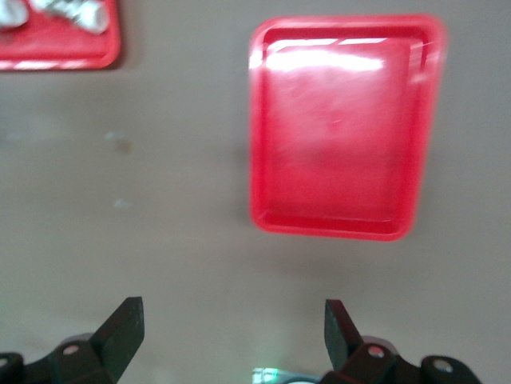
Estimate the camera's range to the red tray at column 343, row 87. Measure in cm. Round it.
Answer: Roughly 47cm.
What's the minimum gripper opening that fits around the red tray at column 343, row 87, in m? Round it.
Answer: I'd put it at 0.26m.
